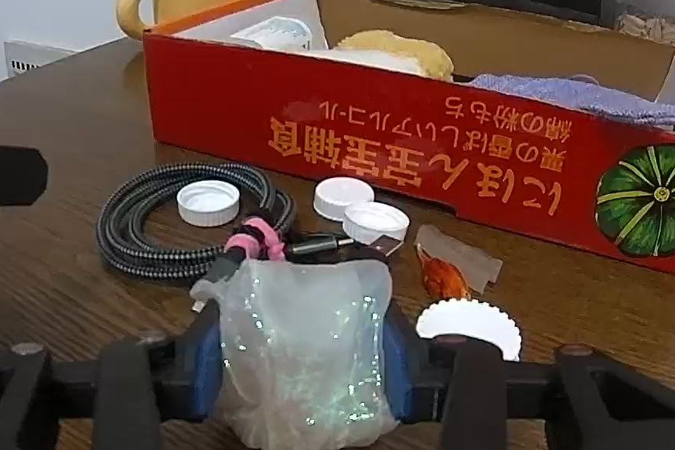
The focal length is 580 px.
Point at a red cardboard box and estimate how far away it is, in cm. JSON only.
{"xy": [633, 192], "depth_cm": 22.8}
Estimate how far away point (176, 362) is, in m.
0.097
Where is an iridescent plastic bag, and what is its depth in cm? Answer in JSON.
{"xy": [302, 391], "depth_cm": 12.3}
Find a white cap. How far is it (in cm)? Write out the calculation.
Position in the image: (208, 203)
Opposite edges: (177, 203), (239, 203)
Size in pixels = 239 - 177 = 62 px
Actual size ≈ 3.0 cm
Distance from the camera = focal length · actual size / size in pixels = 580 · 3.0 / 62 = 28.1 cm
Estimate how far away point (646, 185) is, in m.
0.224
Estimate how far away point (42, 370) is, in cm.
8.2
